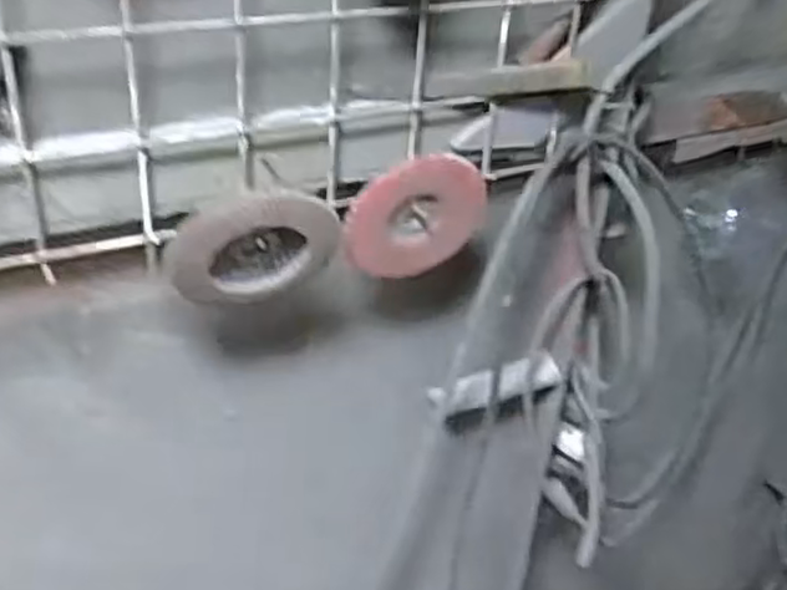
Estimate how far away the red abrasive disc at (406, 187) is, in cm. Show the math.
Edge pixels: (345, 215), (485, 215)
Real size ≈ 8.6 cm
Size in pixels = 485 - 345 = 140 px
Focal length ≈ 840 px
Depth = focal length × real size / size in pixels = 840 × 8.6 / 140 = 51.6 cm
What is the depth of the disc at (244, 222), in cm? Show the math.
Edge pixels: (166, 277), (338, 218)
Real size ≈ 10.0 cm
Size in pixels = √((338 - 166)² + (277 - 218)²) = 182 px
Depth = focal length × real size / size in pixels = 840 × 10.0 / 182 = 46.2 cm
